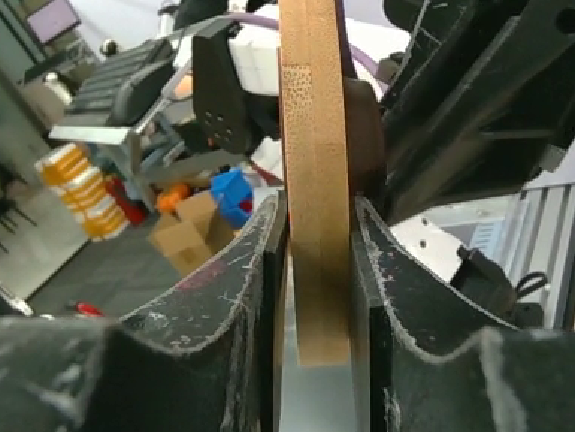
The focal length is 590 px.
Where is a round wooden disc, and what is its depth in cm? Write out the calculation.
Position in the image: (311, 79)
Endpoints: (284, 153), (347, 148)
Apparent size = √((347 − 284)² + (153 − 148)²) = 63 px
True size ≈ 1.2 cm
Depth = focal length × true size / apparent size = 590 × 1.2 / 63 = 11.2 cm
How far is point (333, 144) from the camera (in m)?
0.115
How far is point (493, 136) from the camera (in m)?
0.185
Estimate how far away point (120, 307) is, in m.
2.941
